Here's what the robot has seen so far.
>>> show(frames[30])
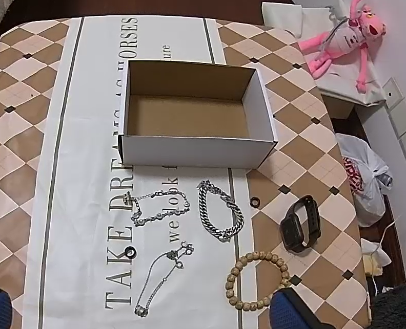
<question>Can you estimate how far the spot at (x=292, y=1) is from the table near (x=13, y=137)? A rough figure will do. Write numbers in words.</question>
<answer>One hundred forty-five centimetres.</answer>
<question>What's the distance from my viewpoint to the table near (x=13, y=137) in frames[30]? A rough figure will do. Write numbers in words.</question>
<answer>Thirty-eight centimetres.</answer>
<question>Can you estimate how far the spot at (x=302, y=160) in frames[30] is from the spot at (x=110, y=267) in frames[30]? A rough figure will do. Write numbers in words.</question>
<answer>Thirty centimetres.</answer>
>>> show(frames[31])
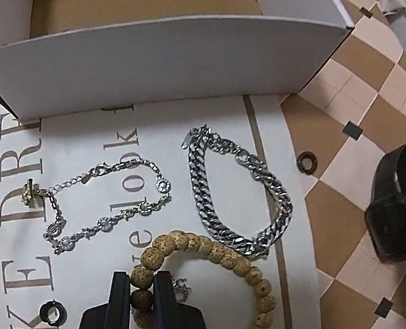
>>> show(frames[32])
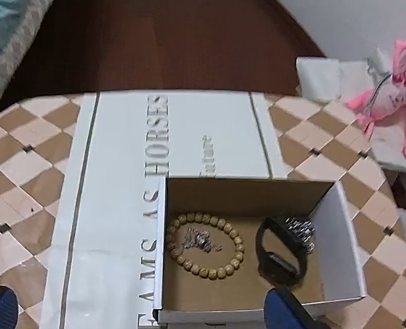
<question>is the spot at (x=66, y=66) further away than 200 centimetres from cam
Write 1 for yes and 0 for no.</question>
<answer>0</answer>
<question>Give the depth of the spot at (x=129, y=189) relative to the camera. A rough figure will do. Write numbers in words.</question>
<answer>Thirty-five centimetres.</answer>
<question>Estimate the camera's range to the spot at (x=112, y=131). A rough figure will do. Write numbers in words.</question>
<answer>Forty centimetres.</answer>
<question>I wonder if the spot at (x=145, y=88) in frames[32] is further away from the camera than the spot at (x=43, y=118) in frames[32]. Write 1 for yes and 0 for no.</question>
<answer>1</answer>
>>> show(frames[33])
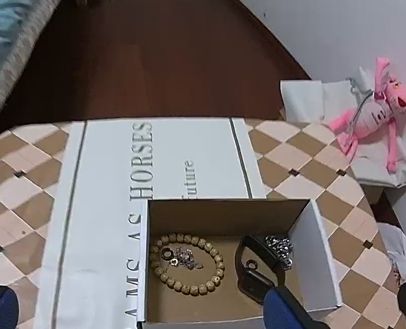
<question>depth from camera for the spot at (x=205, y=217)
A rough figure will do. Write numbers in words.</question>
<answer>Thirty-three centimetres.</answer>
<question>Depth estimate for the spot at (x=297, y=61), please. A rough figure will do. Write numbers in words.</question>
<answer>One hundred forty-eight centimetres.</answer>
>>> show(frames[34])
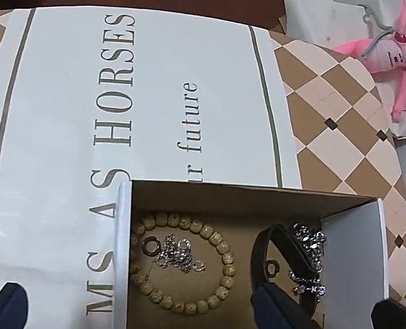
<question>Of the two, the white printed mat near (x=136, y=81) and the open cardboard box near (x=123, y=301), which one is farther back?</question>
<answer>The white printed mat.</answer>
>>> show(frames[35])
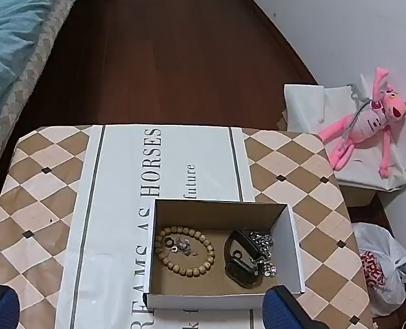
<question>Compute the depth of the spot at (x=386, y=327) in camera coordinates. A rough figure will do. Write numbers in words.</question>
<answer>Seventy-seven centimetres.</answer>
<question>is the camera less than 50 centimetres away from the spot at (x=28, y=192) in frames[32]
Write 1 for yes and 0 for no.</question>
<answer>1</answer>
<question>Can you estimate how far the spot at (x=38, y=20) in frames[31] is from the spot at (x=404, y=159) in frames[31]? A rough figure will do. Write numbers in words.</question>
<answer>Twenty-six centimetres.</answer>
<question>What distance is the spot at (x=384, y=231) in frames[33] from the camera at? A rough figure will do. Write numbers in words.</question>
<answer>Seventy-nine centimetres.</answer>
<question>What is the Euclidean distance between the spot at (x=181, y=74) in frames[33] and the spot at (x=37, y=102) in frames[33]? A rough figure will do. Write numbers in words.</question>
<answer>Sixty-five centimetres.</answer>
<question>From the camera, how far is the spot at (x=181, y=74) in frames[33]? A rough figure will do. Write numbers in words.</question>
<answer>One hundred forty-one centimetres.</answer>
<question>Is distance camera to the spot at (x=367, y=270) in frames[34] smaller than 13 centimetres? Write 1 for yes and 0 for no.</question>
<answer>0</answer>
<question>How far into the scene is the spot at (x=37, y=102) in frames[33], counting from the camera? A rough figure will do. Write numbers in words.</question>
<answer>One hundred nineteen centimetres.</answer>
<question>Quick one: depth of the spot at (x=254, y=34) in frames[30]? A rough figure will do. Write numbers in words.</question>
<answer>Fifty-seven centimetres.</answer>
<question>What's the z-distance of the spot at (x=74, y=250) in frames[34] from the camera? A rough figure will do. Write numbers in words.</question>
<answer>Nineteen centimetres.</answer>
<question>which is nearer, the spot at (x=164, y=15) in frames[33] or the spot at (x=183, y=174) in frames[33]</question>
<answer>The spot at (x=183, y=174) in frames[33].</answer>
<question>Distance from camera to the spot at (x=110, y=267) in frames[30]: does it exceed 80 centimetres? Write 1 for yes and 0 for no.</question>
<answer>0</answer>
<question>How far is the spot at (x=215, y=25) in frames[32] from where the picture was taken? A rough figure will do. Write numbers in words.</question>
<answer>One hundred fifty-two centimetres.</answer>
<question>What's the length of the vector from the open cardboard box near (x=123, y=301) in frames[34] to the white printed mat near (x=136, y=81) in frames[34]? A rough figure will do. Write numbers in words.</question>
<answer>Eighteen centimetres.</answer>
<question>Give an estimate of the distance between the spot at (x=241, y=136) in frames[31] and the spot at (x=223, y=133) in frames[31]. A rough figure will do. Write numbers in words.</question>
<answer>One centimetre.</answer>
